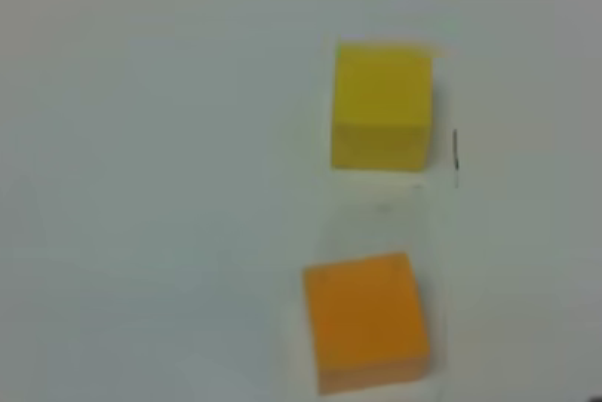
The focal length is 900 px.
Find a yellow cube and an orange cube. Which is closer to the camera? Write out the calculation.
Yellow cube: pixel (384, 107), depth ≈ 36.5 cm
Orange cube: pixel (366, 321), depth ≈ 32.5 cm
Compare the depths: 32.5 < 36.5
Answer: orange cube
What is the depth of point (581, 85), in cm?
41.2
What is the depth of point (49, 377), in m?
0.36
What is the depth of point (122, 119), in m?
0.41
